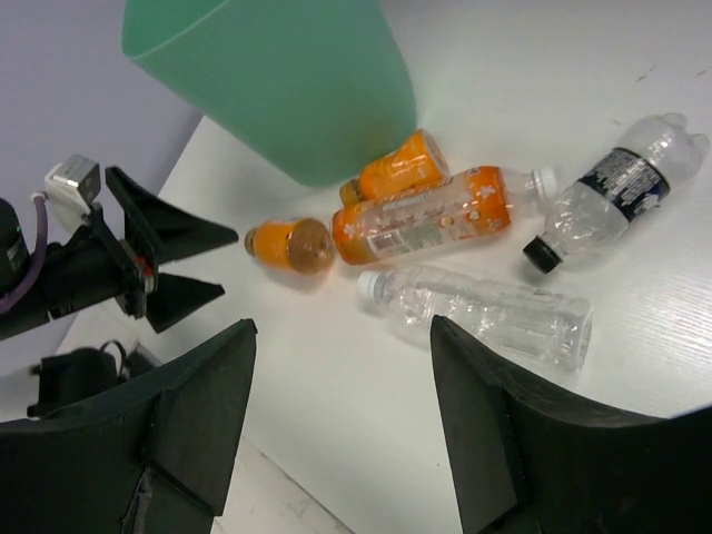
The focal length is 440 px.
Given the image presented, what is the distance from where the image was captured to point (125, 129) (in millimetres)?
703

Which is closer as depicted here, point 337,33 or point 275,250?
point 337,33

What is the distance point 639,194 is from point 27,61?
29.19 inches

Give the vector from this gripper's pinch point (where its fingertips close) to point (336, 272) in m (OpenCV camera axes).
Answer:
(-0.020, -0.017, 0.363)

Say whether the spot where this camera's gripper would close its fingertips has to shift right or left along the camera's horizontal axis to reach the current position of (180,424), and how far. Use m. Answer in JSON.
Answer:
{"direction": "left", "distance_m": 0.030}

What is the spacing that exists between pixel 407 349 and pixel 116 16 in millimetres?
645

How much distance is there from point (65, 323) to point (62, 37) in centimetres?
43.9

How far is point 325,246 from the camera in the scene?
0.499 m

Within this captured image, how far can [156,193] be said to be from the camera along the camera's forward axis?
77.3 cm

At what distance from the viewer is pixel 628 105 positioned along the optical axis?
0.409 metres

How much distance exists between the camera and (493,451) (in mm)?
82

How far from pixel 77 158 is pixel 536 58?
480 mm

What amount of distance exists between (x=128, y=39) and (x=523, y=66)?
15.71 inches

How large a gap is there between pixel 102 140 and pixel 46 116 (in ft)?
0.260

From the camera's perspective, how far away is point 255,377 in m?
0.518

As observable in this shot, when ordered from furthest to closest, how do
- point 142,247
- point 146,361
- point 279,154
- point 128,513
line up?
point 146,361, point 279,154, point 142,247, point 128,513

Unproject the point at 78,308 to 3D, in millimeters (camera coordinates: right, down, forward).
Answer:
(-238, 33, 370)

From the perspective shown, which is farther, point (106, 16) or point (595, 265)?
point (106, 16)

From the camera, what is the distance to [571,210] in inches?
13.90

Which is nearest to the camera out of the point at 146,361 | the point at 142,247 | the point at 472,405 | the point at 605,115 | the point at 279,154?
the point at 472,405

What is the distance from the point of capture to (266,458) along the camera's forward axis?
0.472 m

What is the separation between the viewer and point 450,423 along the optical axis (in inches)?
4.75

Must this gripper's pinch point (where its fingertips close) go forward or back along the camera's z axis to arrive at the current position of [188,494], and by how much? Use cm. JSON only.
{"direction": "back", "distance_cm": 5.8}

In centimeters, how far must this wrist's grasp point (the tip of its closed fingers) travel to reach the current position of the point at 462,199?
27.8

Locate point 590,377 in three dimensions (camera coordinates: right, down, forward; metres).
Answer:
(0.186, 0.086, 0.350)

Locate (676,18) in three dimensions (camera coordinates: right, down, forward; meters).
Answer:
(0.303, -0.240, 0.414)

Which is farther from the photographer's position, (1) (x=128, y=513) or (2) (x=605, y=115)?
(2) (x=605, y=115)
